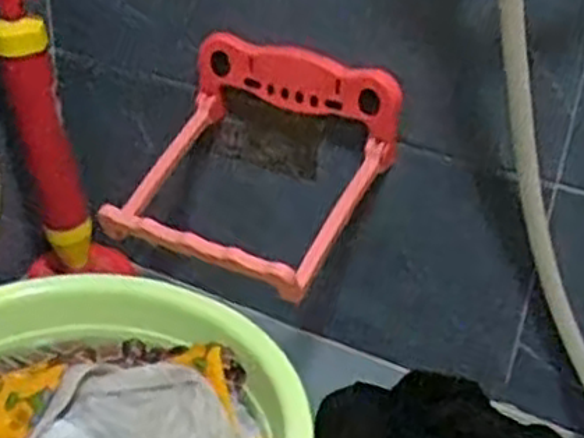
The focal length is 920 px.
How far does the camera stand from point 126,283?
0.887m

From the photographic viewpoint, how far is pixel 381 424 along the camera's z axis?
939 millimetres

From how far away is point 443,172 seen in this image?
36.55 inches

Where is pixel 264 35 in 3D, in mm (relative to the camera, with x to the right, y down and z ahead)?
(-29, -186, 948)

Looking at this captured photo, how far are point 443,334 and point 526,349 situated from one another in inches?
3.78

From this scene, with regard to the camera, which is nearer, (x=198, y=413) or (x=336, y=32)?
(x=198, y=413)

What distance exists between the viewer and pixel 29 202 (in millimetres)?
1095

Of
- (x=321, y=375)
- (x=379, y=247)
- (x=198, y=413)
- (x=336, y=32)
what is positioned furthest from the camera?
(x=321, y=375)

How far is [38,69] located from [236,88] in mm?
229

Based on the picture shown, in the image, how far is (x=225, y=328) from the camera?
85.4 centimetres

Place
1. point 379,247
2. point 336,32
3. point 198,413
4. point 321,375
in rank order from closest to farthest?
point 198,413, point 336,32, point 379,247, point 321,375

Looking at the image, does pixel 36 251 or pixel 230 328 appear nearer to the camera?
pixel 230 328

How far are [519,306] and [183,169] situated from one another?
1.336 feet

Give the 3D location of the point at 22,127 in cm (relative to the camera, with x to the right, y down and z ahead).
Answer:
(-31.2, -10.6, 106.1)

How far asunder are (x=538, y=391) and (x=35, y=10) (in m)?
0.676

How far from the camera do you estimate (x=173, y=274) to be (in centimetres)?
114.1

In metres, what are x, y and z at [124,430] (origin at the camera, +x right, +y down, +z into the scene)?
(-0.149, 0.189, 0.807)

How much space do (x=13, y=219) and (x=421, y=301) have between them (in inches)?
19.49

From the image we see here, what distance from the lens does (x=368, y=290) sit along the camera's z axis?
3.489 feet

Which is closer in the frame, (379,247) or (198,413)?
(198,413)

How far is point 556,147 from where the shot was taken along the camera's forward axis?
2.736 feet

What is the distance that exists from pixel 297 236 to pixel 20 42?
0.377 metres

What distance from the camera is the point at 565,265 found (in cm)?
92.3
